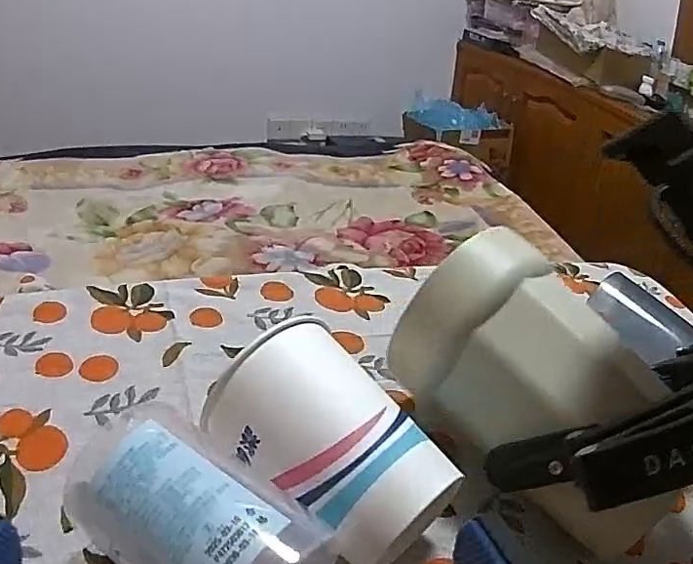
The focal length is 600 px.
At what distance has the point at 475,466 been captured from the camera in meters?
0.269

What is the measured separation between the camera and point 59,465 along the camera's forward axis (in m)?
0.224

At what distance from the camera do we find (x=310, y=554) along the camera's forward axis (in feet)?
0.525

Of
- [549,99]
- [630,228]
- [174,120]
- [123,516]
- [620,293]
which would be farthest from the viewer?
[174,120]

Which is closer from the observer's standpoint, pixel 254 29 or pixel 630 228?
pixel 630 228

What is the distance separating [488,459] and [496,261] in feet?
0.255

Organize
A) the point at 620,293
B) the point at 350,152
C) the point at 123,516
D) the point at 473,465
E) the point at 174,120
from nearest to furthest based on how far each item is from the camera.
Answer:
the point at 123,516, the point at 473,465, the point at 620,293, the point at 350,152, the point at 174,120

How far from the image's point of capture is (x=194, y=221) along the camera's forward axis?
1.037 metres

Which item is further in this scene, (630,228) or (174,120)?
(174,120)

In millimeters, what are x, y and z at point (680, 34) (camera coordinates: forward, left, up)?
(1717, -1185, 874)

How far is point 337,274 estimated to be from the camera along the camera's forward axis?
1.314ft

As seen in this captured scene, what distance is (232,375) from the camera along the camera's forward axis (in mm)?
210

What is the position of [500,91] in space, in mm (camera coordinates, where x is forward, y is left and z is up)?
(2076, -579, 700)

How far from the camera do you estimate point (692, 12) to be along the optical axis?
166.2 cm

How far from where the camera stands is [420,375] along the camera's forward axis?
0.240 meters

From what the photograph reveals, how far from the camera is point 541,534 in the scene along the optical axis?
240mm

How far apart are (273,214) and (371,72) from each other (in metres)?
1.340

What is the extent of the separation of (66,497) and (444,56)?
2413mm

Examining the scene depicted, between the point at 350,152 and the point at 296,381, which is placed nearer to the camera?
the point at 296,381

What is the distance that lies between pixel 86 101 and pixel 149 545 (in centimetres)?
203.0

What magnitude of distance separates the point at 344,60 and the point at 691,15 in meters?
1.310

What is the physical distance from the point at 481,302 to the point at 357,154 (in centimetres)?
126.3

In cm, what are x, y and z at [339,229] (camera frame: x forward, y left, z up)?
(110.6, 1.1, 9.6)
